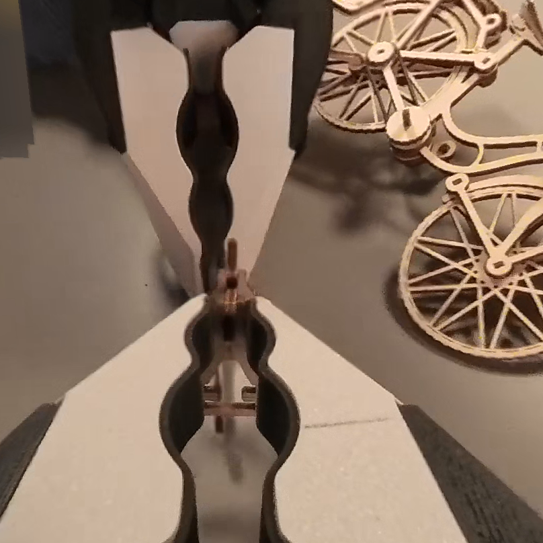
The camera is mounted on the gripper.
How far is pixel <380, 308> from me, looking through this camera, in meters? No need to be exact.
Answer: 0.20
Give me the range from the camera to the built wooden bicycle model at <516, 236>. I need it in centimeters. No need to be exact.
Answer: 19
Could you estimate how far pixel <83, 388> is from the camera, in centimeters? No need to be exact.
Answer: 10
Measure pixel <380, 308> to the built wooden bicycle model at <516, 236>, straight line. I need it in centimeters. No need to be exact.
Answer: 5
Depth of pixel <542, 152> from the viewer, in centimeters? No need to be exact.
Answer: 21
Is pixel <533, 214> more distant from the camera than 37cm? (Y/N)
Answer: N
